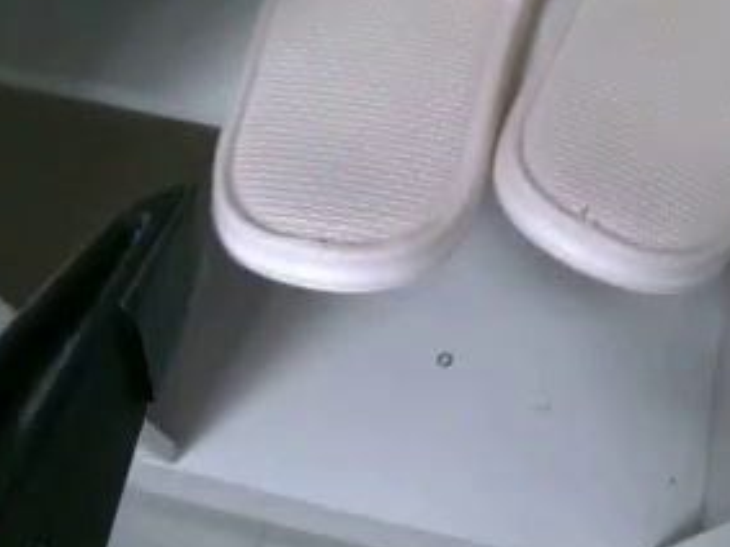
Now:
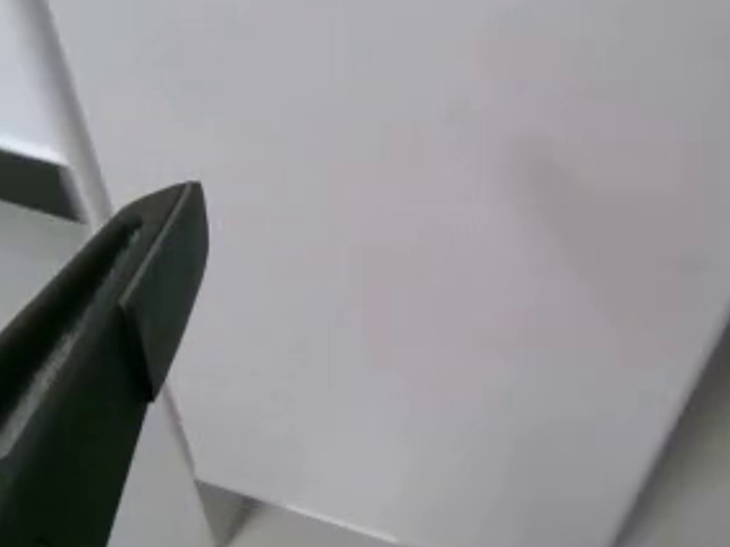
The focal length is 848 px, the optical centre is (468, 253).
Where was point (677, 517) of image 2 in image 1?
[307, 371]
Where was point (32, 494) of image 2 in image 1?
on the gripper
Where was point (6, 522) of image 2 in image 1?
on the gripper
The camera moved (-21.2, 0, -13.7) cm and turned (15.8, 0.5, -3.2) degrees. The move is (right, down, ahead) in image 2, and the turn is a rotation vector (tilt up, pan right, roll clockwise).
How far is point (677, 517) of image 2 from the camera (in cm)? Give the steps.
In image 1: (307, 371)
Lens distortion: small
With the camera's turn undone = (307, 371) rotated by (-15.8, -0.5, 3.2) degrees = (272, 615)
Disparity in x = 272 - 677 = -405 px
Pixels from centre = 272 - 468 = -196 px
Depth = (focal length * move right - pixels from centre * move ahead) / disparity = (848 * (-21.2) - (-196) * (-13.7)) / (-405) = (-17977.6 - 2685.2) / (-405) = -20662.8 / (-405) = 51.0 cm
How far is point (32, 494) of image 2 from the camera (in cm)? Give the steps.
In image 1: it moves with the camera, so can't triangulate
Depth by eye ~ 7.5 cm
